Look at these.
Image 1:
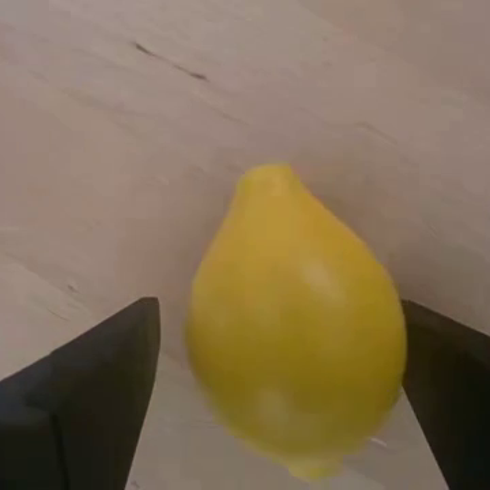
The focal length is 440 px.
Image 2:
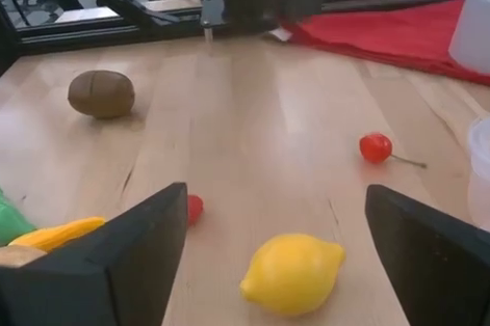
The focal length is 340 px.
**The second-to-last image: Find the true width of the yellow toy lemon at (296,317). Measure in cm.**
Roughly 4.7 centimeters.

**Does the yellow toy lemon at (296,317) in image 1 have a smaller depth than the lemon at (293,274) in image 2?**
Yep.

